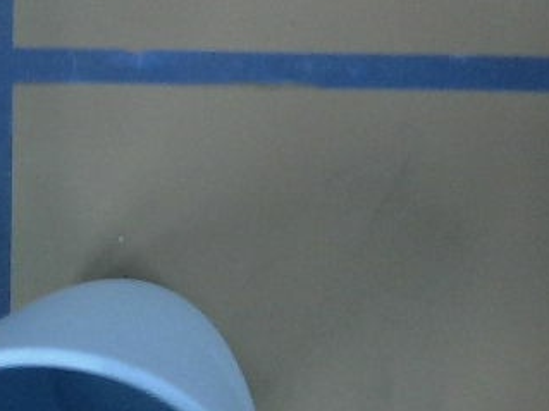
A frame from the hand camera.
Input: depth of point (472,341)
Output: That's 23 centimetres.
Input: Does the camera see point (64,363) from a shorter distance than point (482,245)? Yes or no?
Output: yes
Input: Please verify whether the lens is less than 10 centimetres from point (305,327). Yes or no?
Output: no
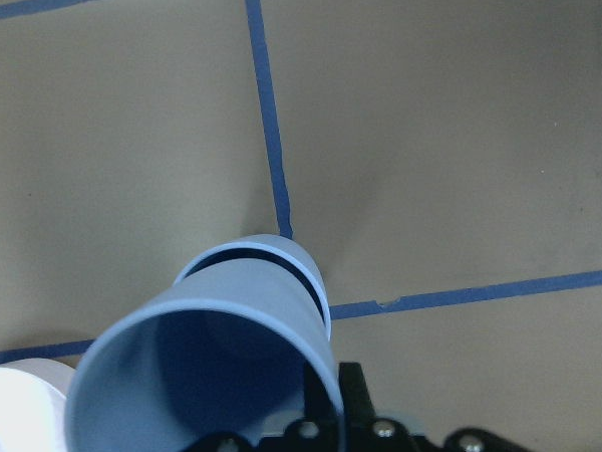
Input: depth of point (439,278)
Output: That's 32 centimetres.
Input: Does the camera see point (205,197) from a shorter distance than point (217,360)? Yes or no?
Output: no
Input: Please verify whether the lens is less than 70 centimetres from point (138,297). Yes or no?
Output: yes
